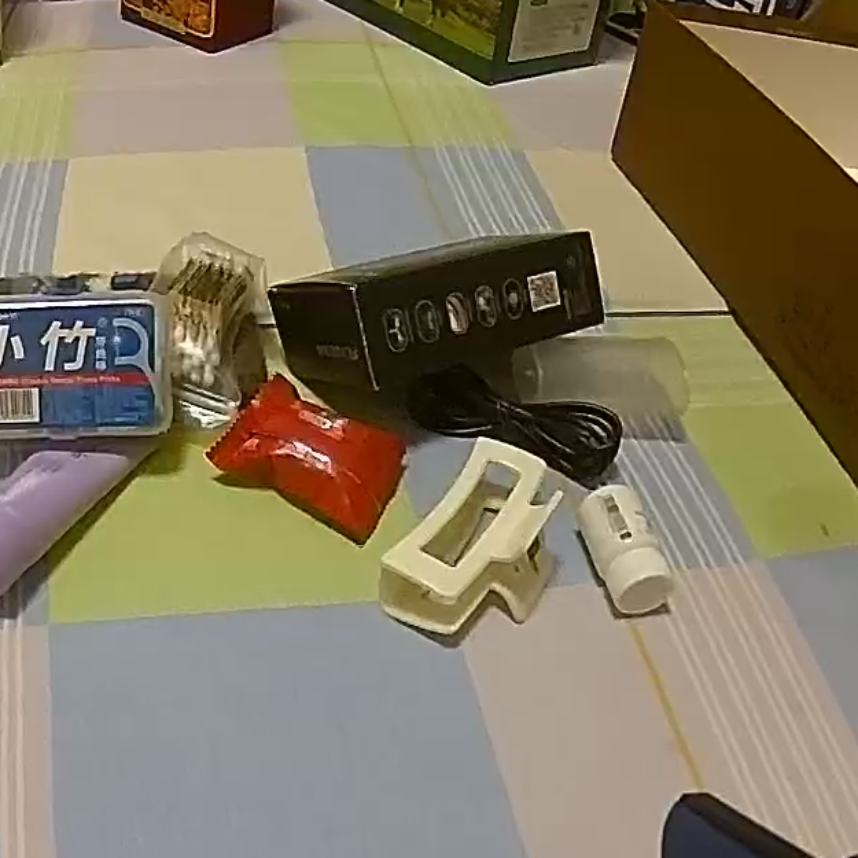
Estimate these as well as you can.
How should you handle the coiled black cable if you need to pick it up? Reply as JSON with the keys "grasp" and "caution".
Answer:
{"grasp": "pinch the bundled strands together around the middle of the coil", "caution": "lift slowly so the loops don't snag on nearby objects"}
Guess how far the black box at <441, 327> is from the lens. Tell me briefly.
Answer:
Relative to the camera, the black box at <441, 327> sits at a depth of 0.406 meters.
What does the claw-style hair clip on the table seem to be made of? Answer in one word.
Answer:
Plastic
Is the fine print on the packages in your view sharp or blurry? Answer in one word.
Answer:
Blurry
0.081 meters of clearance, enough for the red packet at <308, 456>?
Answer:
Yes
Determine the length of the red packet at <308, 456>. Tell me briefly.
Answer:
The estimated length of the red packet at <308, 456> is 0.070 meters.
